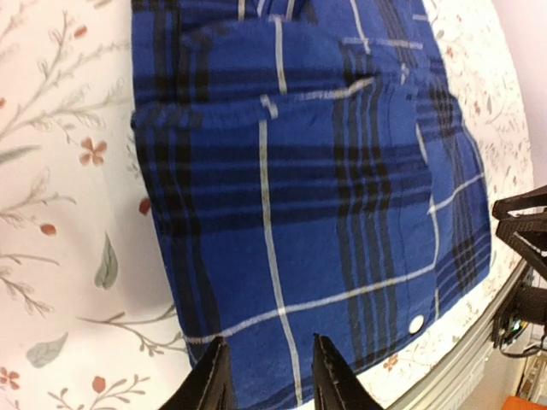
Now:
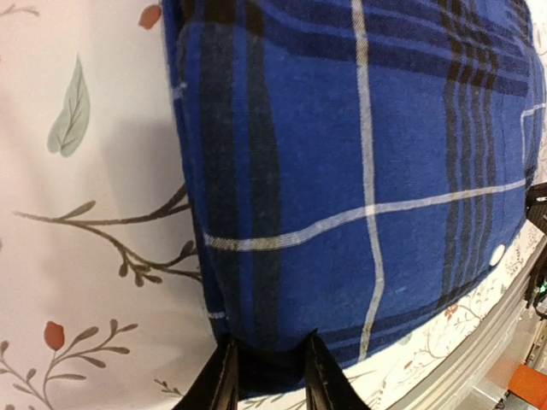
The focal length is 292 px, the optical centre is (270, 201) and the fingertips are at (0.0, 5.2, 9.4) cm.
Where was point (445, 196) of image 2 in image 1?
[343, 294]
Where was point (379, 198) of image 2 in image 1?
[288, 303]
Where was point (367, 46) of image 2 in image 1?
[270, 214]
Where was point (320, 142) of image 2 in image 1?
[240, 279]
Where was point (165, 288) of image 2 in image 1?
[166, 357]
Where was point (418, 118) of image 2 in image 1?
[313, 250]
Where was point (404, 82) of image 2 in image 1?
[301, 229]
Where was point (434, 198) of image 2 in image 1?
[332, 298]
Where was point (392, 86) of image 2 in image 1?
[291, 234]
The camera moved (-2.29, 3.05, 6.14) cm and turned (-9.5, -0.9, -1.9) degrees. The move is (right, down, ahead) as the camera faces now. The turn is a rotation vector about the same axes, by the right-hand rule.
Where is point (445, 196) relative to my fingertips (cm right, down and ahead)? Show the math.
Same point in image 1: (343, 294)
Lens distortion: too large to triangulate
Depth by eye ≈ 10.4 cm
Right of the camera ≈ 7.1 cm
Down from the camera ≈ -0.2 cm
From the fingertips = (right, down, depth) − fingertips = (7.1, -0.2, 10.4) − (0.0, 5.2, 9.4) = (7.1, -5.4, 1.0) cm
Between the fingers? no
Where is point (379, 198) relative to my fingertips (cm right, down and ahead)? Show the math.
Same point in image 1: (288, 303)
Lens distortion: small
Without the rotation = (288, 303) rotated by (9.5, 0.9, 1.9) degrees = (289, 252)
Parallax in x = 289 − 379 = -90 px
Pixels from centre = 289 − 270 = 19 px
Depth = (focal length × move right − pixels from centre × move ahead) ÷ parallax = (292 × (-2.29) − 19 × 6.14) ÷ (-90) = (-668.68 − 116.66) ÷ (-90) = -785.34 ÷ (-90) = 8.7 cm
Right of the camera = (x − centre x) × depth ÷ focal length = (379 − 270) × 8.7 ÷ 292 = 3.2 cm
Down from the camera = (y − centre y) × depth ÷ focal length = (198 − 201) × 8.7 ÷ 292 = -0.1 cm
From the fingertips = (right, down, depth) − fingertips = (3.2, -0.1, 8.7) − (0.0, 5.2, 9.4) = (3.2, -5.3, -0.7) cm
Between the fingers? no
